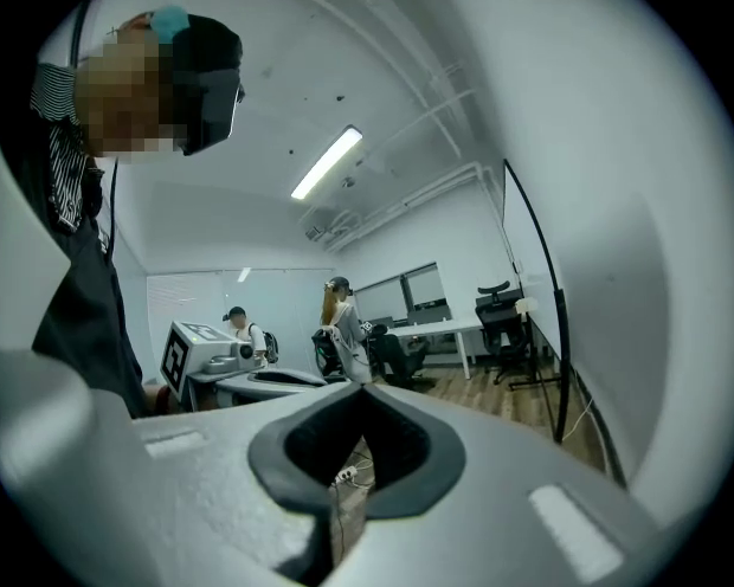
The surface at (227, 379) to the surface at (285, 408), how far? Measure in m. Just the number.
0.15
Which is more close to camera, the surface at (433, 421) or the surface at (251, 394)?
surface at (433, 421)
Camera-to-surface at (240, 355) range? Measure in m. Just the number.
0.19
